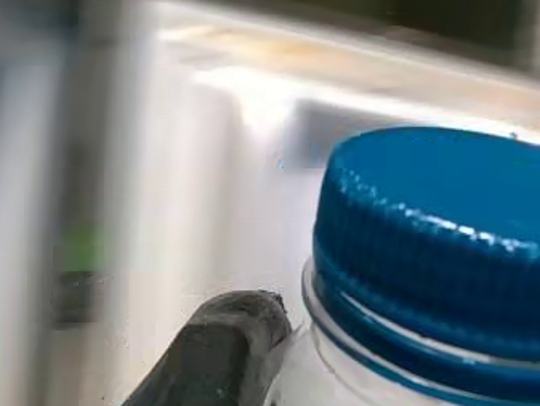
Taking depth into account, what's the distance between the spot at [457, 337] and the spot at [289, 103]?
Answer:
Close to 0.229 metres.
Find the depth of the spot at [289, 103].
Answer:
Approximately 0.276 metres.
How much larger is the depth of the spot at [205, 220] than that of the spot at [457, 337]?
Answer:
Roughly 0.209 metres.
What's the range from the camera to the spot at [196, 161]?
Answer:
Around 0.263 metres.
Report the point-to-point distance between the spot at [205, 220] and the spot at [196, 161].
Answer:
About 0.024 metres.
